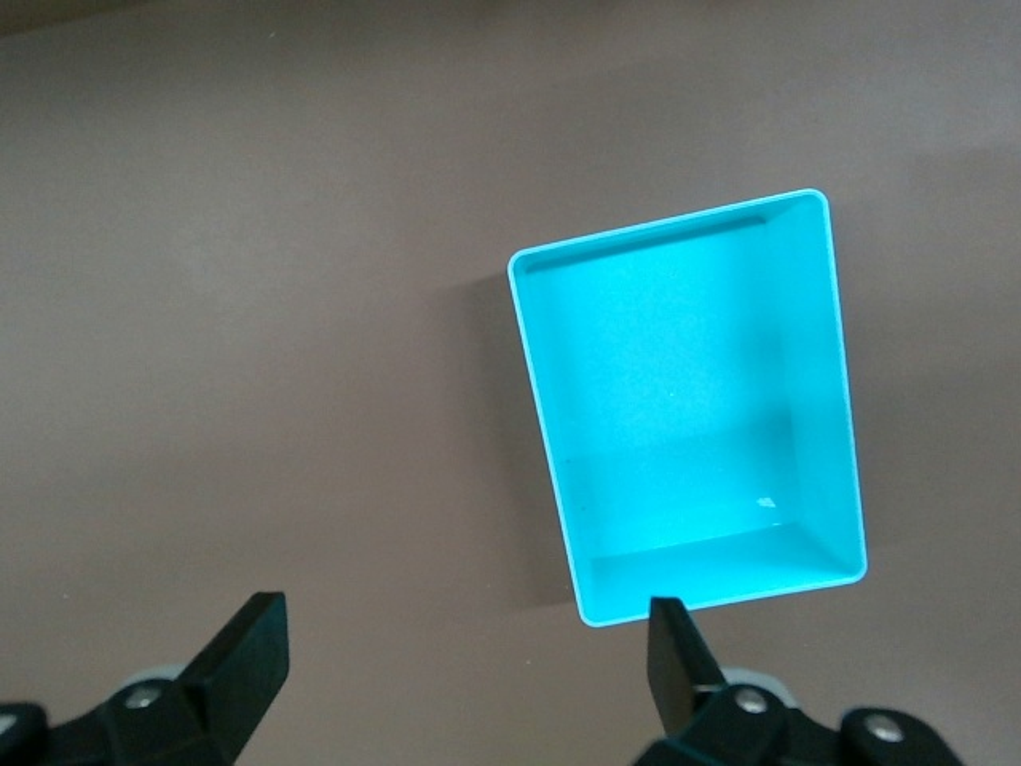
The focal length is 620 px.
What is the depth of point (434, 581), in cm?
62.3
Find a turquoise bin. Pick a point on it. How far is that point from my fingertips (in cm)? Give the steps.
Where the fingertips would meet: at (473, 610), depth ≈ 16.4 cm
Turquoise bin: at (846, 461), depth ≈ 48.6 cm
Forward = object depth − fingertip depth = 48.6 − 16.4 = 32.2 cm
Right of the fingertips ≈ 27.4 cm
Down from the fingertips ≈ 0.1 cm
Straight-line distance = √(forward² + right² + down²) = √(32.2² + 27.4² + 0.1²) = 42.3 cm
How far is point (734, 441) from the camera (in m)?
0.583
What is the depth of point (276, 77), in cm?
54.6
